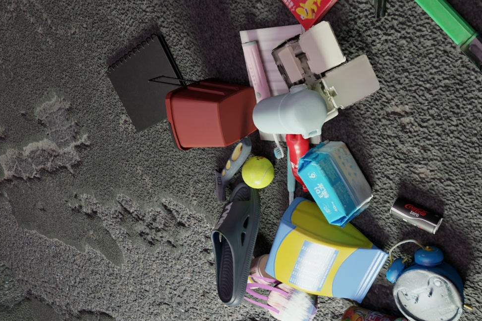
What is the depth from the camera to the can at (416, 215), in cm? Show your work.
Opposite edges: (392, 204), (439, 226)
Physical size parallel to the image plane ≈ 8.7 cm
Size in pixels = sqrt((439 - 392)^2 + (226 - 204)^2) = 52 px
Focal length ≈ 450 px
Depth = focal length * physical size / size in pixels = 450 * 8.7 / 52 = 75.3 cm
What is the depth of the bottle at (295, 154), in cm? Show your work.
Opposite edges: (296, 134), (305, 191)
Physical size parallel to the image plane ≈ 10.8 cm
Size in pixels = sqrt((305 - 296)^2 + (191 - 134)^2) = 58 px
Depth = focal length * physical size / size in pixels = 450 * 10.8 / 58 = 83.8 cm
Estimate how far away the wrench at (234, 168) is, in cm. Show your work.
Opposite edges: (248, 137), (216, 198)
Physical size parallel to the image plane ≈ 14.2 cm
Size in pixels = sqrt((248 - 216)^2 + (198 - 137)^2) = 69 px
Depth = focal length * physical size / size in pixels = 450 * 14.2 / 69 = 92.6 cm
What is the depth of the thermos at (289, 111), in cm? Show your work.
Opposite edges: (252, 111), (327, 111)
Physical size parallel to the image plane ≈ 12.1 cm
Size in pixels = 327 - 252 = 75 px
Depth = focal length * physical size / size in pixels = 450 * 12.1 / 75 = 72.6 cm
